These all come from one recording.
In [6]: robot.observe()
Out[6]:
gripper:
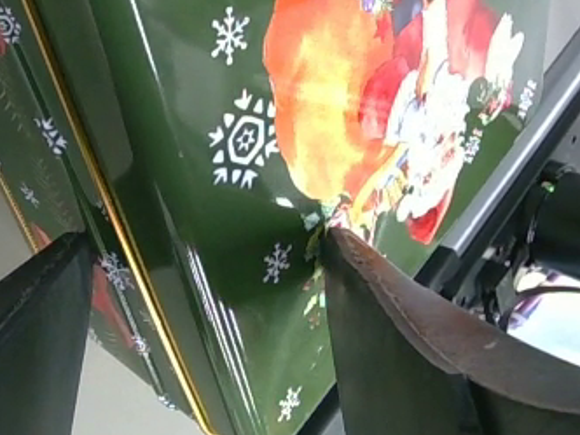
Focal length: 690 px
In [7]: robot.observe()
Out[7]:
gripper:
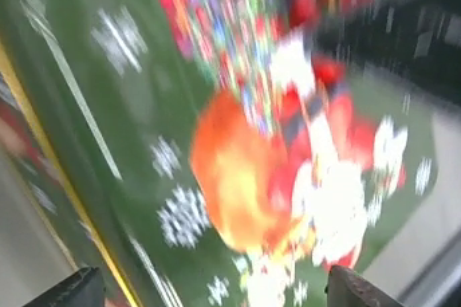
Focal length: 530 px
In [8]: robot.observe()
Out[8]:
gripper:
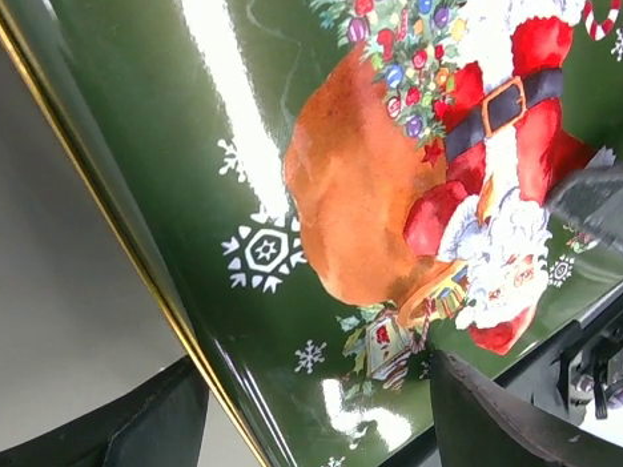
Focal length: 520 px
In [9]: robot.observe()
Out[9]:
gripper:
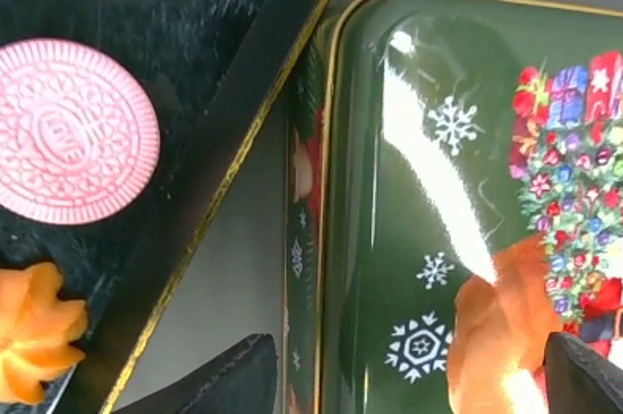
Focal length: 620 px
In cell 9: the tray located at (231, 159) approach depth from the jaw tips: 4.0cm.
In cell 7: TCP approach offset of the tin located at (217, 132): 4.5cm.
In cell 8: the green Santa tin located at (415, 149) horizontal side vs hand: Right.
